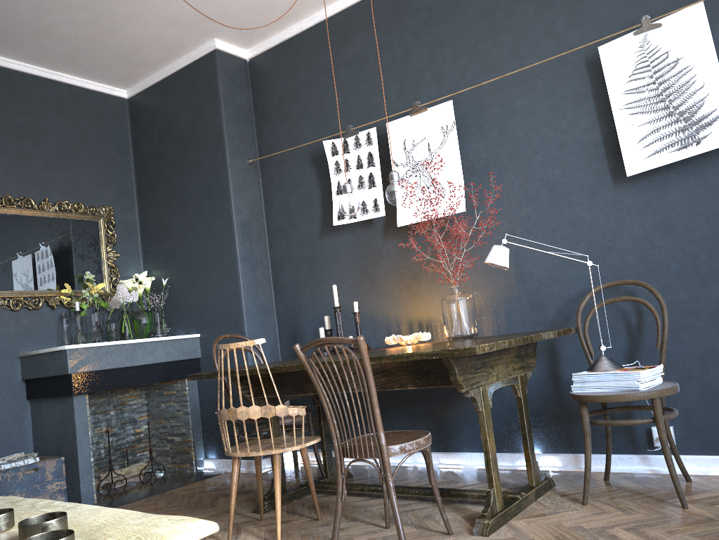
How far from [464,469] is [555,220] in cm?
146

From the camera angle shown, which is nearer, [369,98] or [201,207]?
[369,98]

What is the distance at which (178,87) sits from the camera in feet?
15.3

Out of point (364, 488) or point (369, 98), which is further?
point (369, 98)

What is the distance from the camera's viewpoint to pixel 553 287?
10.7 ft

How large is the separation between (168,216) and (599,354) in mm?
3229

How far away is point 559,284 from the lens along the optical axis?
3.24 meters

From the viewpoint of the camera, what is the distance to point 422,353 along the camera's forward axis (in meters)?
2.29

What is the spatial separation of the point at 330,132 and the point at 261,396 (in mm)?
1902

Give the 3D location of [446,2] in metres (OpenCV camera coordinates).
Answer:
(0.51, -1.62, 3.64)

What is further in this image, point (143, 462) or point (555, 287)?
point (143, 462)

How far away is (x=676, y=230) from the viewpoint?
2.91 m

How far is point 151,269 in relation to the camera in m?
4.87

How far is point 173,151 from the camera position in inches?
185

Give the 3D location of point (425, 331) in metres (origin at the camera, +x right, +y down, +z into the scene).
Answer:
(0.40, 0.31, 3.73)

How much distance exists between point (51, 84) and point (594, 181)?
12.6 feet

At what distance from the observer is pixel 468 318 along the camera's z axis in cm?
324

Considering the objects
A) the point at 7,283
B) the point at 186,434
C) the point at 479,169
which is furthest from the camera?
the point at 186,434

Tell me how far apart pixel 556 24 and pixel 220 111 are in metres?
2.30

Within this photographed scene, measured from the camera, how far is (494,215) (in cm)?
346

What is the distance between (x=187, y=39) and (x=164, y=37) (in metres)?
0.16

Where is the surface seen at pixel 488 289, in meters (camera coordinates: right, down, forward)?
(0.72, 0.05, 3.48)

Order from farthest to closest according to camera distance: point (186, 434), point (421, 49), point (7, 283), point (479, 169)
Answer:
1. point (186, 434)
2. point (7, 283)
3. point (421, 49)
4. point (479, 169)
